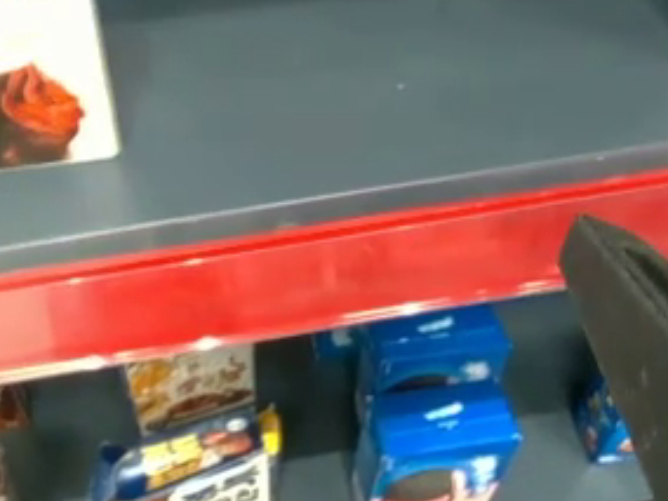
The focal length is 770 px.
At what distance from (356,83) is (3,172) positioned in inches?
5.18

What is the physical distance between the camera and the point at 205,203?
24.4 centimetres

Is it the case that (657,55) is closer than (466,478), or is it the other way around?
(657,55)

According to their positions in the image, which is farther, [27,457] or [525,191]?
[27,457]

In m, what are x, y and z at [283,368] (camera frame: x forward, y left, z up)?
(0.654, 0.046, -0.101)

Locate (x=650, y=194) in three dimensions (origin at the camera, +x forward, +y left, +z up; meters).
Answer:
(0.255, -0.095, 0.017)

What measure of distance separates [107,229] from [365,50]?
0.420ft

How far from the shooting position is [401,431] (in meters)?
0.510

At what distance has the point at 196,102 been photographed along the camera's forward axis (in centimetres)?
28.0

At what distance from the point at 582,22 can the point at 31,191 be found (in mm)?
217

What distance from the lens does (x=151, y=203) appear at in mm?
243

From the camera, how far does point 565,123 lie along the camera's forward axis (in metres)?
0.273

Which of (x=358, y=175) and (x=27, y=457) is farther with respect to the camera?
(x=27, y=457)

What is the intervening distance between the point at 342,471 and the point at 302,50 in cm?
39.5

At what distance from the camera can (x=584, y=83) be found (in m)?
0.287

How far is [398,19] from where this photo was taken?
0.318 metres

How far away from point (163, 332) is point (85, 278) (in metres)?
0.034

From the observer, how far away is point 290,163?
0.259 metres

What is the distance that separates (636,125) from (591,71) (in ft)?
0.109

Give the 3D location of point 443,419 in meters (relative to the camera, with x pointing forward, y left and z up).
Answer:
(0.517, -0.069, -0.111)

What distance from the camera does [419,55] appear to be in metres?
0.302
